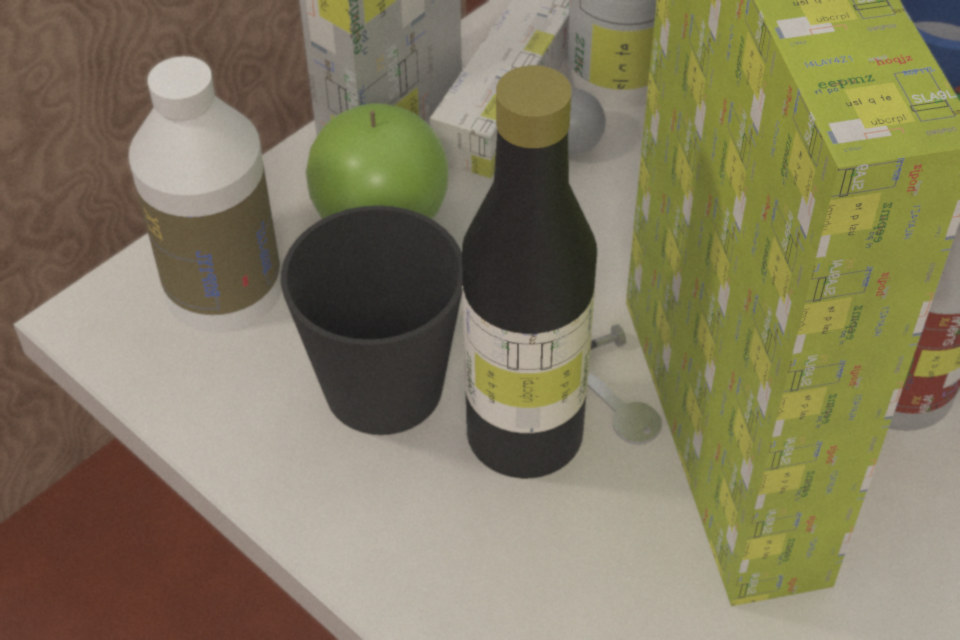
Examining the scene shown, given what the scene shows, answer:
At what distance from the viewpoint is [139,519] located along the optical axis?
4.976ft

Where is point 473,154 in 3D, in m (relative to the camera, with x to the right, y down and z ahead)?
(-0.004, -0.096, 0.883)

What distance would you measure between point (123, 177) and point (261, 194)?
64.1cm

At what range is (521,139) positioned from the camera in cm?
60.1

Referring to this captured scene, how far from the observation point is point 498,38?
3.015ft

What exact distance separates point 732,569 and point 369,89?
0.34 metres

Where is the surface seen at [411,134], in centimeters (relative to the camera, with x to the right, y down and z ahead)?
(-3.7, -10.0, 81.9)

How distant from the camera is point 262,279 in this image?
0.81 meters

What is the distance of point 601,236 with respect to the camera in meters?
0.86

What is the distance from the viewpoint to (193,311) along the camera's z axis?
0.81m

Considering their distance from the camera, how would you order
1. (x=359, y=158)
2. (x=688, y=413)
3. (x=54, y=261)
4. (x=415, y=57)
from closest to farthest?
1. (x=688, y=413)
2. (x=359, y=158)
3. (x=415, y=57)
4. (x=54, y=261)

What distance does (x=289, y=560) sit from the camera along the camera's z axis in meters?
0.73

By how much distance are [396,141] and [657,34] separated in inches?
7.28

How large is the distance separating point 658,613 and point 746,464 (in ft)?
0.34

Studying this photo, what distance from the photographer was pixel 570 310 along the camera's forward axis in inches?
26.26

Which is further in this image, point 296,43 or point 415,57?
point 296,43

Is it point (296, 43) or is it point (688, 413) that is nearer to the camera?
point (688, 413)
